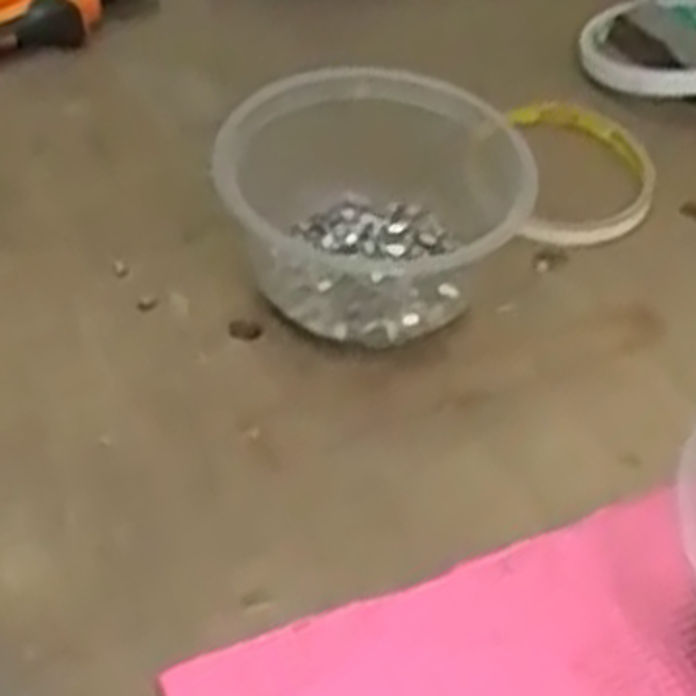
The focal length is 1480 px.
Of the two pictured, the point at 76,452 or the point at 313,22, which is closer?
the point at 76,452

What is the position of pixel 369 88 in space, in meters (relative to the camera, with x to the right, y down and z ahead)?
(0.008, -0.100, 0.566)

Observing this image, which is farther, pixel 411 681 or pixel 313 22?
pixel 313 22

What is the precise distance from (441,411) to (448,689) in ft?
0.397

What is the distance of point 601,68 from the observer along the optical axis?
2.228 feet

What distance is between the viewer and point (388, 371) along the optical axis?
0.546m

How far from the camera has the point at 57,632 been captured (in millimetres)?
468

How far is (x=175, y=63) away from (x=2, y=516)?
254mm

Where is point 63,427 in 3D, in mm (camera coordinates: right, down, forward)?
(-98, 27, 526)

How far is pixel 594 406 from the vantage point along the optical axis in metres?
0.544

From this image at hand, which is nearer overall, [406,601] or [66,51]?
[406,601]

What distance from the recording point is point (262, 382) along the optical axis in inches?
21.40

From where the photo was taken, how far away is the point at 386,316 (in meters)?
0.549

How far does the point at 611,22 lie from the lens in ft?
2.314

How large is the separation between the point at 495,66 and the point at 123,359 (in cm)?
24.3

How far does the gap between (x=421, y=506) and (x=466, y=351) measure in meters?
0.074

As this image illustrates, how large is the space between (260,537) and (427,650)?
0.073 metres

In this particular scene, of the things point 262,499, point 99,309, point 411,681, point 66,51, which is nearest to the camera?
point 411,681

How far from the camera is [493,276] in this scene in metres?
0.585

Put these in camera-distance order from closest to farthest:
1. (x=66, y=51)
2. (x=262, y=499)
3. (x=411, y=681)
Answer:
(x=411, y=681) < (x=262, y=499) < (x=66, y=51)

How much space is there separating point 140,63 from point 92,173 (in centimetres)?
7.7

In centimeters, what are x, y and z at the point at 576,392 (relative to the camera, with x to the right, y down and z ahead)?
(8.5, 1.7, 54.9)

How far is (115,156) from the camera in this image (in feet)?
2.052
